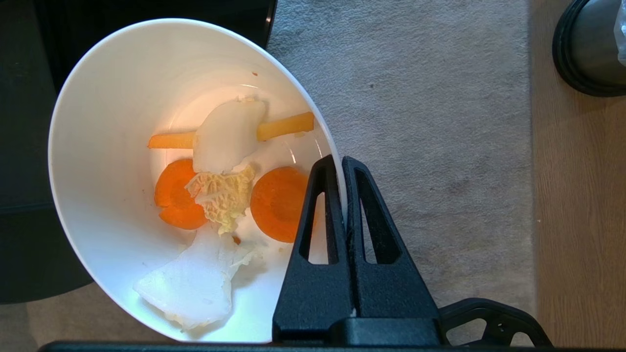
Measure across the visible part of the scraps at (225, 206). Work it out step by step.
Actual span ≈ 2.8 cm
Endpoints: (219, 173), (230, 232)
Span in the image = sqrt((230 - 219)^2 + (232 - 173)^2) = 60 px
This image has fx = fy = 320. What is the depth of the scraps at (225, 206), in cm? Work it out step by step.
Depth = focal length * actual span / span in the image = 320 * 2.8 / 60 = 14.9 cm
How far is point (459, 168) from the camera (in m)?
0.716
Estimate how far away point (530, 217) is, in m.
0.710
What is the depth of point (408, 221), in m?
0.755
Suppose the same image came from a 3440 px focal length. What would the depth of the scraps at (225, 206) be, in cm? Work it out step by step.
Depth = focal length * actual span / span in the image = 3440 * 2.8 / 60 = 160.5 cm
